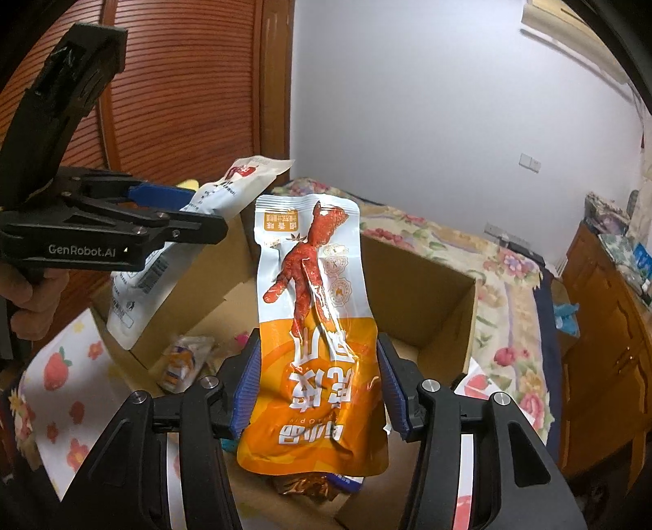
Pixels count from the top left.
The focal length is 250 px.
(1) is pixel (390, 146) further away than 100 cm from cam
Solution: yes
(2) is pixel (515, 246) further away than 340 cm from cam
Solution: no
(3) is pixel (208, 328) further away than 70 cm from cam
Solution: no
(4) is the orange-and-white chicken-foot pouch seen at (314, 325) further away than 6 cm from cam
Solution: yes
(5) is pixel (451, 115) further away than 60 cm from cam
Solution: yes
(6) is pixel (184, 164) further away than 170 cm from cam
Solution: no
